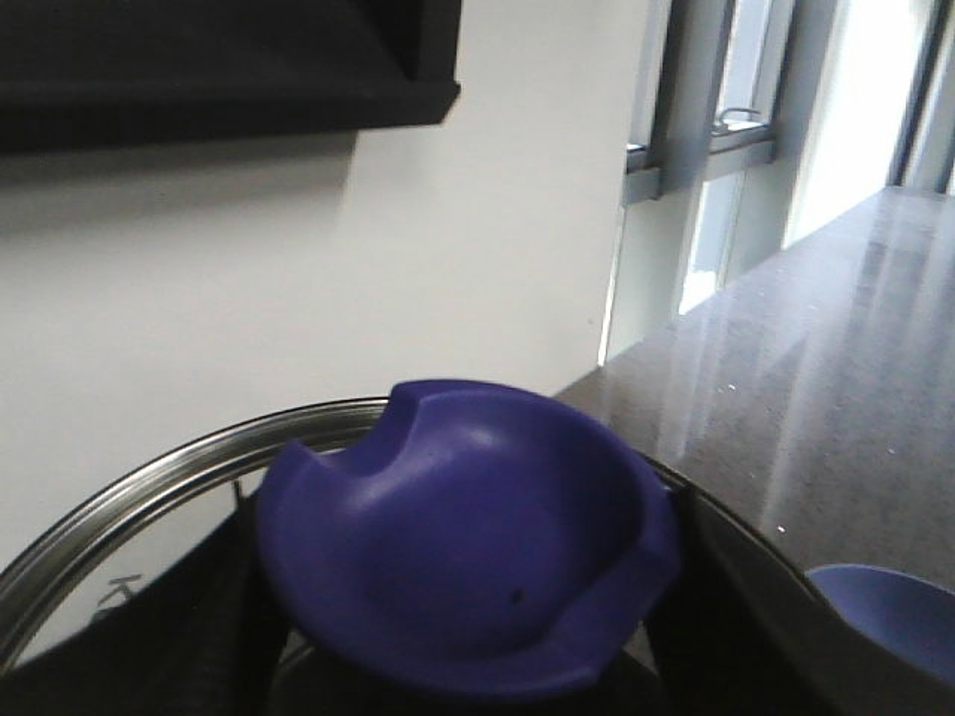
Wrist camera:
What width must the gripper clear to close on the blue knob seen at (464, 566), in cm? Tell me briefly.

The real width of the blue knob seen at (464, 566) is roughly 6.0 centimeters.

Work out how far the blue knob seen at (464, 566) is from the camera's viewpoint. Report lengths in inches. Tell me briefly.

The blue knob seen at (464, 566) is at a depth of 4.5 inches.

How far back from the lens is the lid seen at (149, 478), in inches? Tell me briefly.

Seen from the camera, the lid seen at (149, 478) lies at a depth of 7.2 inches.

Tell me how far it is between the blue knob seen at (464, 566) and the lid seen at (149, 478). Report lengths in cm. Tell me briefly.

From the blue knob seen at (464, 566) to the lid seen at (149, 478) it is 10.5 centimeters.

